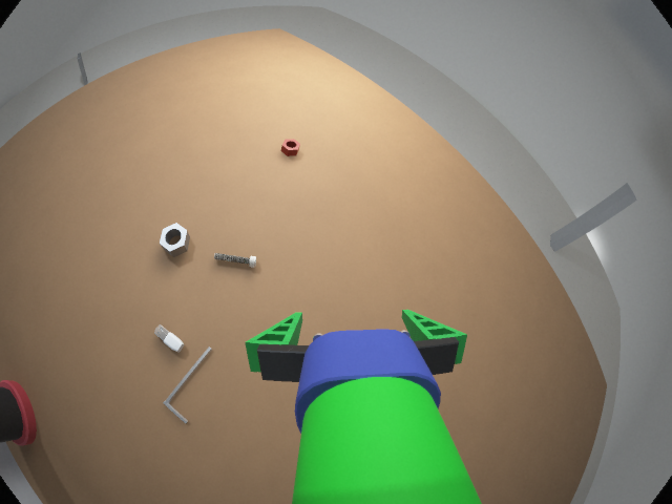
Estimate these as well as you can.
Work out how far the nut located at (171,234) is from the camera's viewpoint. -> ~25.4 cm
Range to the plug located at (169,338)? -> ~20.5 cm
Of the hex key located at (183,382) and the spot at pixel (273,280), which has the smaller depth? -> the hex key located at (183,382)
How far does the spot at pixel (123,231) lie from the point of view of this shot? -> ~23.9 cm
Looking at this photo, is the spot at pixel (498,186) farther from the camera than the bolt located at (236,258)? -> yep
